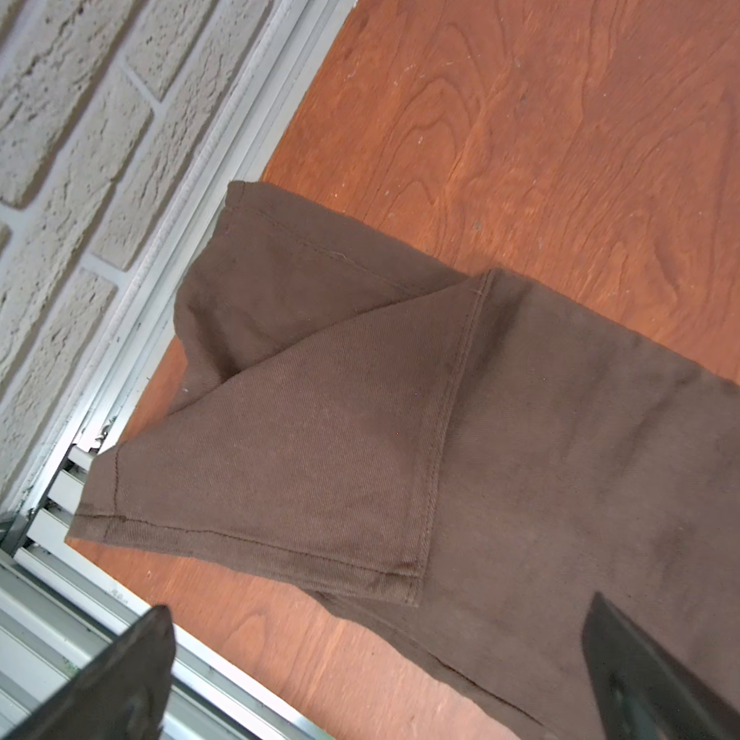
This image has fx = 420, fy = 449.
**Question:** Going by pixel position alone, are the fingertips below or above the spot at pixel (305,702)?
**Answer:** above

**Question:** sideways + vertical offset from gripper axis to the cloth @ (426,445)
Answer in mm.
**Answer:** 31 to the right and 64 down

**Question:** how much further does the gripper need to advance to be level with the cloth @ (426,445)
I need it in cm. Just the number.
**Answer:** 15.7

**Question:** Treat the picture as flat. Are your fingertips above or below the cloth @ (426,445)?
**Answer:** below

